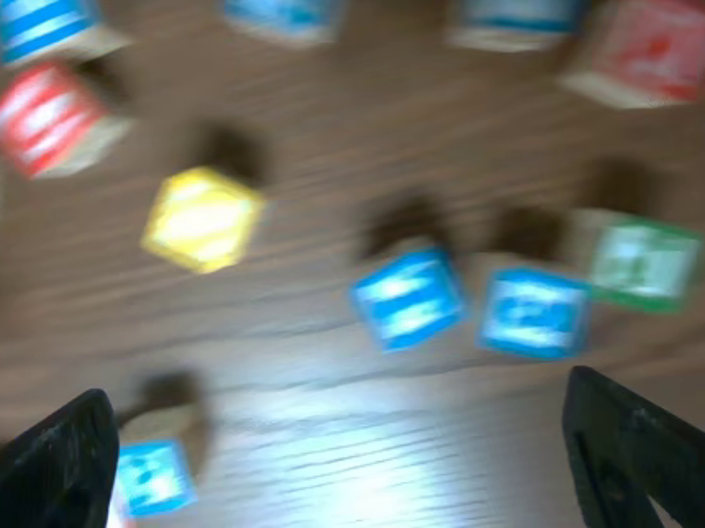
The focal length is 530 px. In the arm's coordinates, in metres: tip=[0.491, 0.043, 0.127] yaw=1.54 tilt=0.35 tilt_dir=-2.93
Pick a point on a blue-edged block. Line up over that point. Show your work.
Blue-edged block: at (407, 297)
Going straight down, the gripper lands at: (353, 285)
Gap right in the picture ≈ 0.021 m
Gap up in the picture ≈ 0.002 m
Picture right, in the arm's axes = (cos(yaw), sin(yaw)) = (cos(1.54), sin(1.54)) = (0.031, 1.000)
Picture up, in the arm's axes = (-sin(yaw), cos(yaw)) = (-1.000, 0.031)
Move = gap right × picture right + gap up × picture up = 0.021 × (0.031, 1.000) + 0.002 × (-1.000, 0.031) = (-0.001, 0.021) m
Goal = tip + move = (0.491, 0.043) + (-0.001, 0.021) = (0.490, 0.064) m
Length of the move = √((-0.001)² + 0.021²) = 0.021 m
Already lined up (within 0.02 m)? 0.021 ≥ 0.02, so no
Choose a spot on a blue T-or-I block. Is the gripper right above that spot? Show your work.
Blue T-or-I block: at (535, 299)
Going straight down, the gripper lands at: (353, 285)
Gap right in the picture ≈ 0.066 m
Gap up in the picture ≈ 0.002 m
Picture right, in the arm's axes = (cos(yaw), sin(yaw)) = (cos(1.54), sin(1.54)) = (0.031, 1.000)
Picture up, in the arm's axes = (-sin(yaw), cos(yaw)) = (-1.000, 0.031)
Move = gap right × picture right + gap up × picture up = 0.066 × (0.031, 1.000) + 0.002 × (-1.000, 0.031) = (0.000, 0.066) m
Goal = tip + move = (0.491, 0.043) + (0.000, 0.066) = (0.491, 0.109) m
Length of the move = √(0.000² + 0.066²) = 0.066 m
Lined up (within 0.02 m)? 0.066 ≥ 0.02, so no
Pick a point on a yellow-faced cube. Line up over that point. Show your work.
Yellow-faced cube: at (207, 207)
Going straight down, the gripper lands at: (353, 285)
Gap right in the picture ≈ -0.052 m
Gap up in the picture ≈ 0.034 m
Picture right, in the arm's axes = (cos(yaw), sin(yaw)) = (cos(1.54), sin(1.54)) = (0.031, 1.000)
Picture up, in the arm's axes = (-sin(yaw), cos(yaw)) = (-1.000, 0.031)
Move = gap right × picture right + gap up × picture up = -0.052 × (0.031, 1.000) + 0.034 × (-1.000, 0.031) = (-0.036, -0.051) m
Goal = tip + move = (0.491, 0.043) + (-0.036, -0.051) = (0.455, -0.008) m
Length of the move = √((-0.036)² + (-0.051)²) = 0.062 m
Already lined up (within 0.02 m)? 0.062 ≥ 0.02, so no
